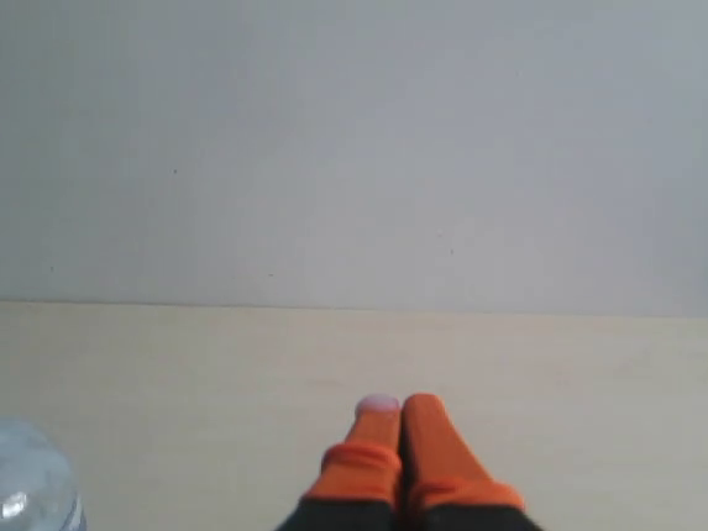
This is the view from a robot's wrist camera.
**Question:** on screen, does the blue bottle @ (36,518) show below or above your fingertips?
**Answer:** below

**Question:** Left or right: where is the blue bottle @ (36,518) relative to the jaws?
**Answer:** left

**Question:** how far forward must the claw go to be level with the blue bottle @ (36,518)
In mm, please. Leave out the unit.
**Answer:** 117

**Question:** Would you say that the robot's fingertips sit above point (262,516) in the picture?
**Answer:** yes

